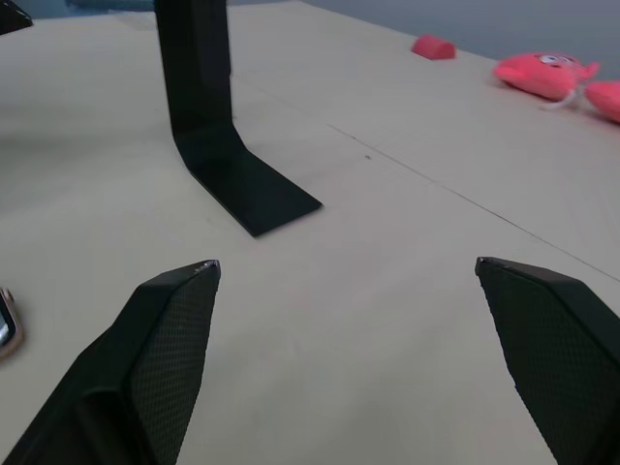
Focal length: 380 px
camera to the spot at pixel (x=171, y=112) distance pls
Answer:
27.1cm.
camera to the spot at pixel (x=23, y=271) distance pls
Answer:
19.4cm.
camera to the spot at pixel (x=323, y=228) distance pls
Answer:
24.2cm.
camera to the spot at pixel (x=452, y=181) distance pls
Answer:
29.7cm.
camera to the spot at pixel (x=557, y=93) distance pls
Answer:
44.1cm.
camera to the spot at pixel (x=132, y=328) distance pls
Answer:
6.4cm.
